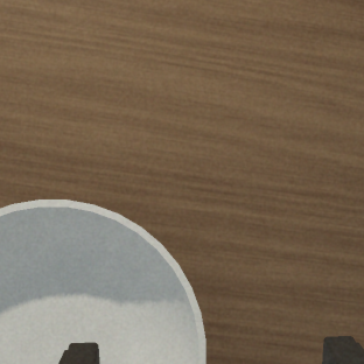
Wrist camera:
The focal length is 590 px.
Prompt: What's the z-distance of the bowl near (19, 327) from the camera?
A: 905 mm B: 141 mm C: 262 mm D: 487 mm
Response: C: 262 mm

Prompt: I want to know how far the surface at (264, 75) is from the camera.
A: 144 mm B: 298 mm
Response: B: 298 mm

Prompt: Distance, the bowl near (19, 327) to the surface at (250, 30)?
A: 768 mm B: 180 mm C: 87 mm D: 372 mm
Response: B: 180 mm

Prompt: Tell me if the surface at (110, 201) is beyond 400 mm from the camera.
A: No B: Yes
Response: A: No

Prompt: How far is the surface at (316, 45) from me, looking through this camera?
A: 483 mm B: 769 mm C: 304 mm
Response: C: 304 mm

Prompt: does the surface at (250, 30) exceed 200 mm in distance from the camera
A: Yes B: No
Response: A: Yes

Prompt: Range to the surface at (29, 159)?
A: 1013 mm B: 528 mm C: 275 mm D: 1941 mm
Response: C: 275 mm

